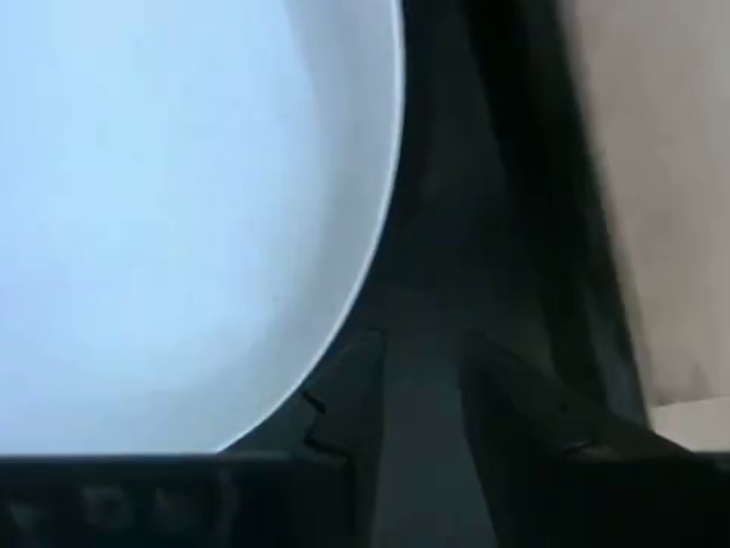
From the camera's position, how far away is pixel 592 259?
14.2cm

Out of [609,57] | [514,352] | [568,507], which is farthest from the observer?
[514,352]

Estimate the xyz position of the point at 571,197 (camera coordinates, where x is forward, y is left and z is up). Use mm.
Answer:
(142, -60, 23)

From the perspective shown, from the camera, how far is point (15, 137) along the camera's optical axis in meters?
0.171

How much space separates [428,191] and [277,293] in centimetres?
6.0

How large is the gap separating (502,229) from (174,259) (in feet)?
0.363

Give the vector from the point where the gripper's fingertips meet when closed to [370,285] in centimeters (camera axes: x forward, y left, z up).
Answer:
(5.7, 1.3, 1.5)

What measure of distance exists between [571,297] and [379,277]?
2.37 inches

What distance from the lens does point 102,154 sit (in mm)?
170

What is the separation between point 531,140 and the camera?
0.142 m

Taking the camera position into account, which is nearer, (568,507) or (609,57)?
(568,507)

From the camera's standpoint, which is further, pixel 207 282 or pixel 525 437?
pixel 207 282

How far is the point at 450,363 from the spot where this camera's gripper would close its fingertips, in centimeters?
5.8

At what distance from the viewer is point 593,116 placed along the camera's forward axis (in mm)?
139

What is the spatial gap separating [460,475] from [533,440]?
0.113 m

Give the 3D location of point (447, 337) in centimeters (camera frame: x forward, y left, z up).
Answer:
(16.2, -2.7, -2.1)

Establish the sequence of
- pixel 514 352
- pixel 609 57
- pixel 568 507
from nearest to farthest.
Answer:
pixel 568 507 → pixel 609 57 → pixel 514 352

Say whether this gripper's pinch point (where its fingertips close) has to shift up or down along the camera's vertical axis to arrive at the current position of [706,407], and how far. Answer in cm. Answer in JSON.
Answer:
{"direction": "down", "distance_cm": 2.2}

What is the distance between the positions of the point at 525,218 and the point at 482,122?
0.031 metres

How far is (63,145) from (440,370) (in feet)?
0.486

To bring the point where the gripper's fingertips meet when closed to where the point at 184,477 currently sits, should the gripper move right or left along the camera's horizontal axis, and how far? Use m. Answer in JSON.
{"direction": "left", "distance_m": 0.028}

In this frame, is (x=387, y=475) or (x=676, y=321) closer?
(x=676, y=321)

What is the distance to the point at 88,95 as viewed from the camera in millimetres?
164

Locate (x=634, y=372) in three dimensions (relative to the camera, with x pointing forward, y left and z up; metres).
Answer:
(0.145, -0.082, -0.030)

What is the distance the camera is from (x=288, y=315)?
0.169 m

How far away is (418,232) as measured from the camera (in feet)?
0.518

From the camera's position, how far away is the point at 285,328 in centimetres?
16.9
